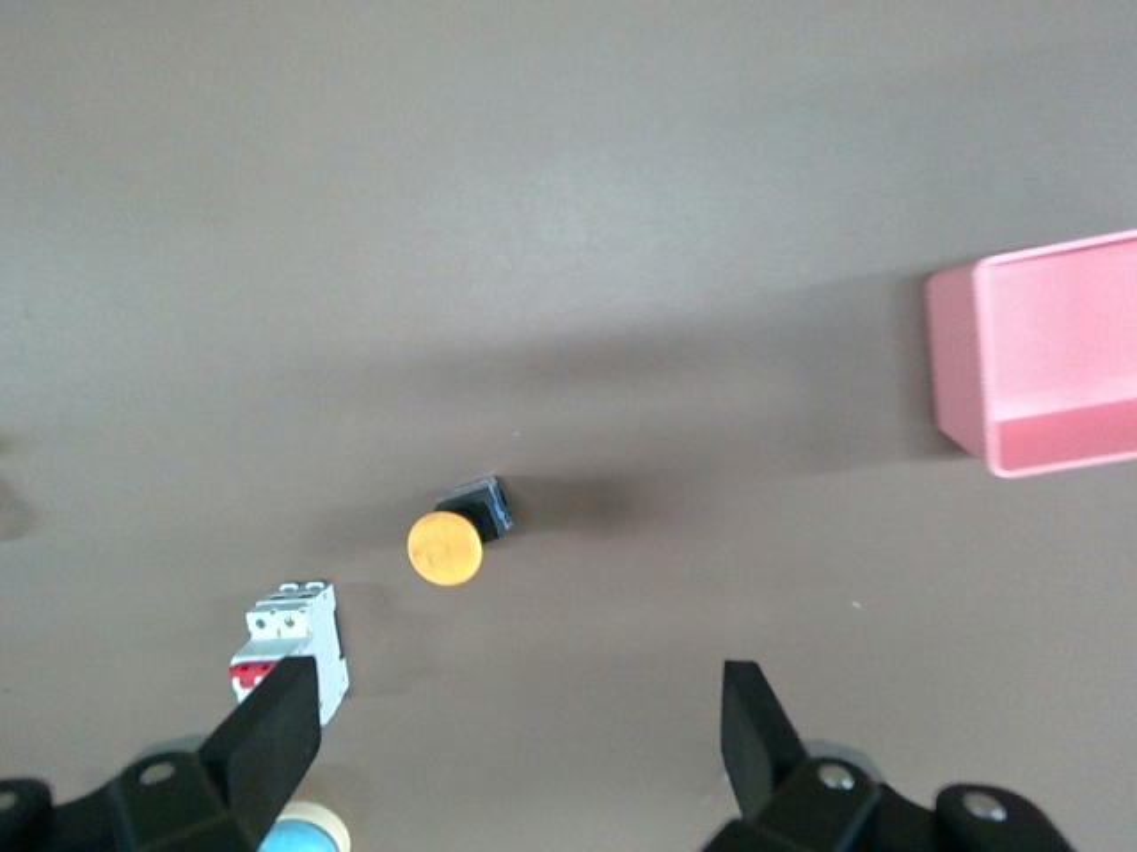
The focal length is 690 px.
narrower than 3 inches, the yellow button?
[A] No [B] Yes
[B]
Range to the yellow button?
[A] 25 inches [B] 14 inches
[B]
What depth does the camera see the pink plastic bin at?
[A] 15 inches [B] 9 inches
[A]
